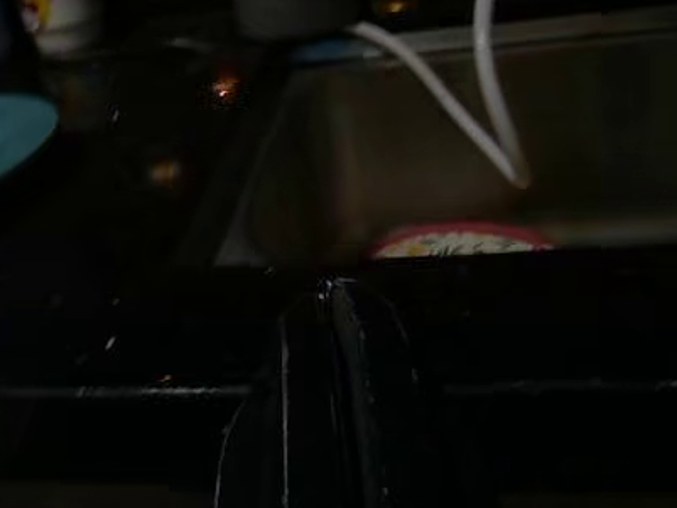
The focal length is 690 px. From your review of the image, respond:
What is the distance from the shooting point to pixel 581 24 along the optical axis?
0.565m

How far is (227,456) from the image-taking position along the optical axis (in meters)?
0.081

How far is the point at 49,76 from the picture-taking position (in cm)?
55.9

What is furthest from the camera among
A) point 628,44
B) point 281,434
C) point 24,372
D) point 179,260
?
point 628,44

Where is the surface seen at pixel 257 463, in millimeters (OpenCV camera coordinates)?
(-9, 22, 75)

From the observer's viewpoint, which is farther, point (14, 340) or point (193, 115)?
point (193, 115)

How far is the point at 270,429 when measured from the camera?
0.252 feet

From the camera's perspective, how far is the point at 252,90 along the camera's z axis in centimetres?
47.1

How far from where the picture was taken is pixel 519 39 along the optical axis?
1.875 feet

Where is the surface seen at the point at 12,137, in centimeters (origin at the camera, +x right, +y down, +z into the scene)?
(-19.5, -6.9, 38.9)

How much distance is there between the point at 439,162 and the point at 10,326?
42.6 cm

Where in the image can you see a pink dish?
(463, 243)

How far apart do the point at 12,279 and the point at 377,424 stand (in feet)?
0.780

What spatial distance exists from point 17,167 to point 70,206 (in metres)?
0.031

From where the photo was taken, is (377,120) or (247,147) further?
(377,120)

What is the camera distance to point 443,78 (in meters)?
0.578

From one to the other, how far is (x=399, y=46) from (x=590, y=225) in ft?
0.731

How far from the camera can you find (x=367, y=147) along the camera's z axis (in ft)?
1.944
